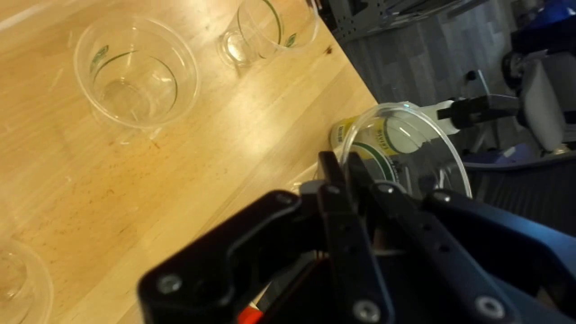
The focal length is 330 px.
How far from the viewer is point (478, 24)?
9.722 ft

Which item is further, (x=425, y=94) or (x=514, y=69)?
(x=514, y=69)

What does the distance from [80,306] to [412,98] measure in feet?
7.710

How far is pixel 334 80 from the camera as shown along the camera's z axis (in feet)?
1.785

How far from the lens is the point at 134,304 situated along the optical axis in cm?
7.4

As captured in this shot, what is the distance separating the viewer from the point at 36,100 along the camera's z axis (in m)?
0.322

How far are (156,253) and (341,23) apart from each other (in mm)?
1643

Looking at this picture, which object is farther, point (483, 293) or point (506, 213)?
point (506, 213)

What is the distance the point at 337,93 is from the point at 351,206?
0.454 meters

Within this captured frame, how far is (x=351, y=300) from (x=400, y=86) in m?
2.385

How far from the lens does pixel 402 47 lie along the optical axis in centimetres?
231.5

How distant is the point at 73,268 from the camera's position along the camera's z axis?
327mm

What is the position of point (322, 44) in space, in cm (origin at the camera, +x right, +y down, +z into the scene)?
(5.4, -19.4, 53.7)

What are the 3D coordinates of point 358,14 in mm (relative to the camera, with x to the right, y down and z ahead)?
(343, -741, 1641)

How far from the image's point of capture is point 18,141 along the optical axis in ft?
1.022

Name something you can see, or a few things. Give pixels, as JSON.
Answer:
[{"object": "clear cup", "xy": [434, 157]}]

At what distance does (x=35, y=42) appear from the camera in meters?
0.326

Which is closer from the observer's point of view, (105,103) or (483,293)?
(483,293)
